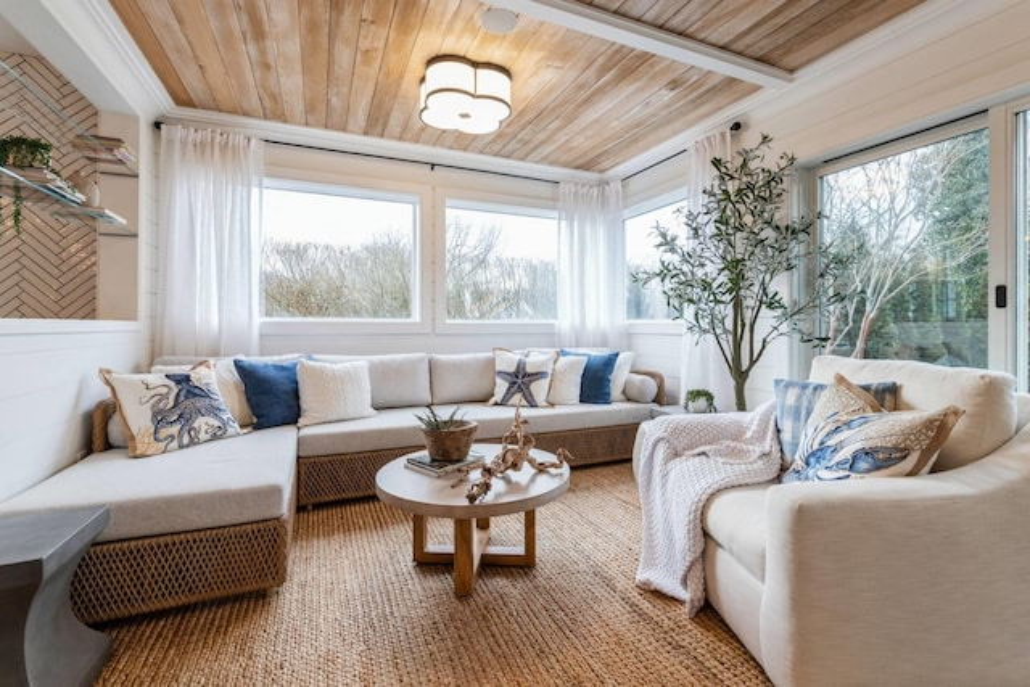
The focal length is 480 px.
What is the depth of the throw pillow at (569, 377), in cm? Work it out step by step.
Edges: (570, 355), (562, 405)
True span: about 38.6 cm
Span in the image = sqrt((570 - 562)^2 + (405 - 355)^2) = 51 px
Depth = focal length * true span / span in the image = 480 * 38.6 / 51 = 363.3 cm
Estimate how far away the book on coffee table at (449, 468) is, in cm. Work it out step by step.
Edges: (404, 462), (483, 464)
True span: about 32.6 cm
Span in the image = sqrt((483 - 404)^2 + (464 - 462)^2) = 79 px
Depth = focal length * true span / span in the image = 480 * 32.6 / 79 = 198.1 cm
